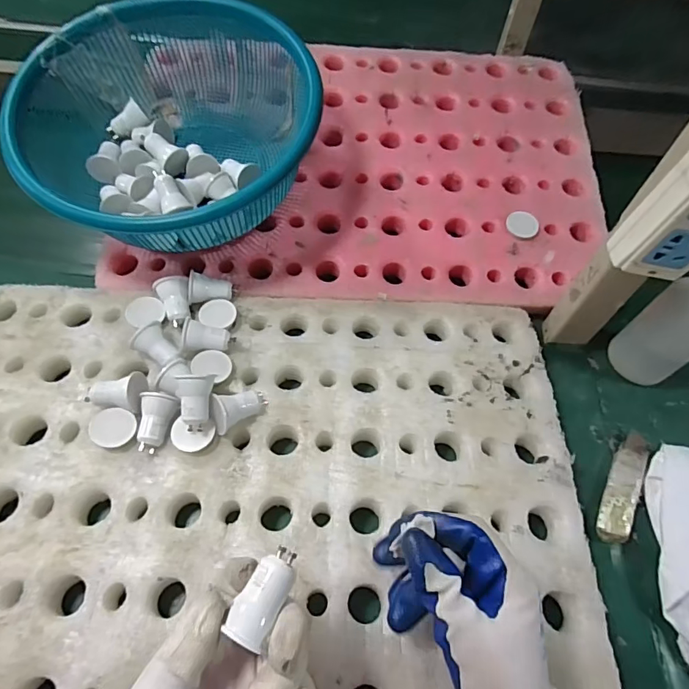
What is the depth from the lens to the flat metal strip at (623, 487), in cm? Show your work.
Opposite edges: (638, 433), (608, 542)
Physical size across the line of sight ≈ 10.2 cm
Size in pixels = √((638 - 608)² + (542 - 433)²) = 113 px
Focal length ≈ 460 px
Depth = focal length · physical size / size in pixels = 460 · 10.2 / 113 = 41.5 cm
